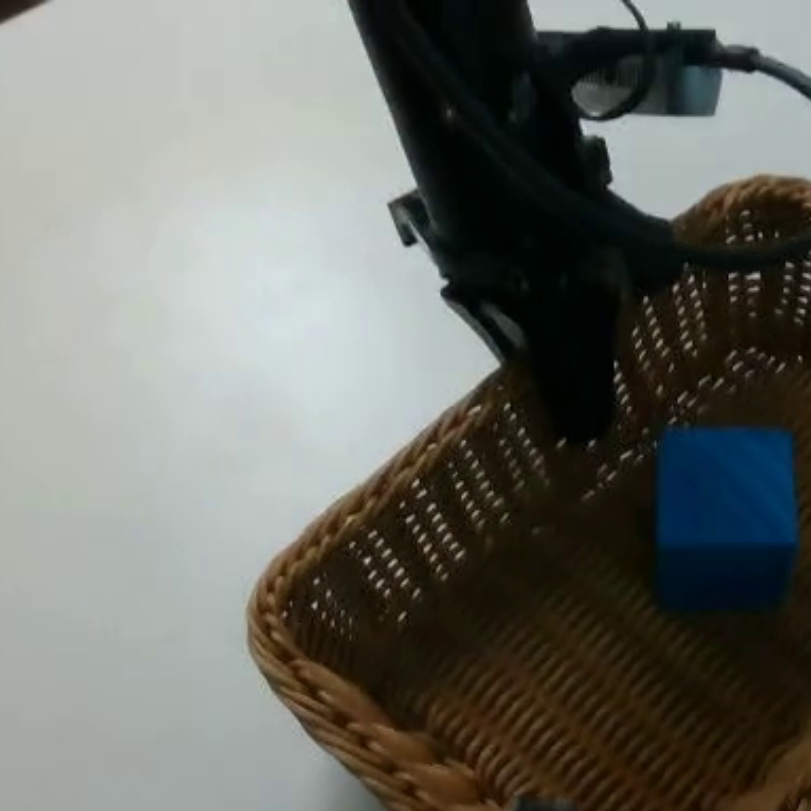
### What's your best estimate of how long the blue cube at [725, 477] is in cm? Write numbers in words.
seven centimetres

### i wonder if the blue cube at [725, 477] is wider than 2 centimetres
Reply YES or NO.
YES

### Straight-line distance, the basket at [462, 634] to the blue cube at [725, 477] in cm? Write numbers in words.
twelve centimetres

